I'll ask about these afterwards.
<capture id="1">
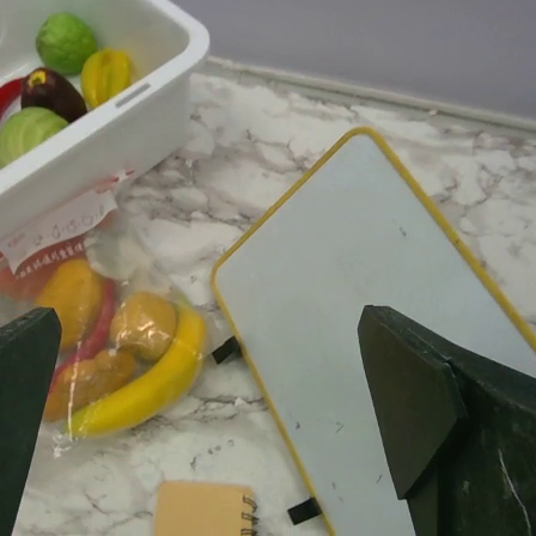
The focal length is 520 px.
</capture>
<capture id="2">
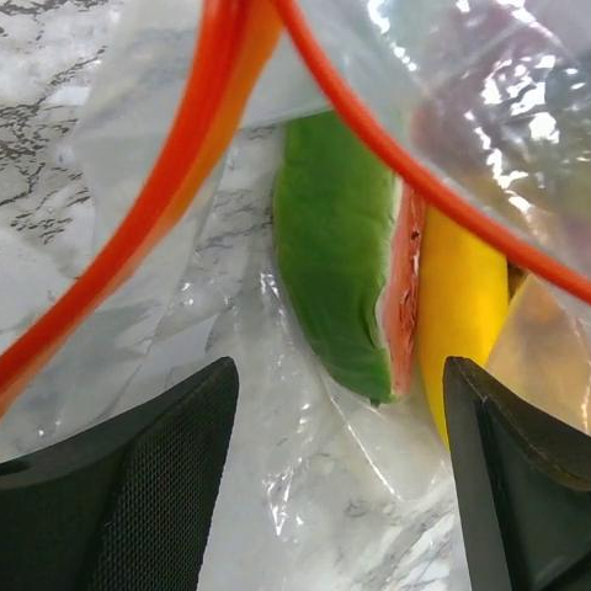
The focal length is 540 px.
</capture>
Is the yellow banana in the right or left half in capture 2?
right

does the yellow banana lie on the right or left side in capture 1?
left

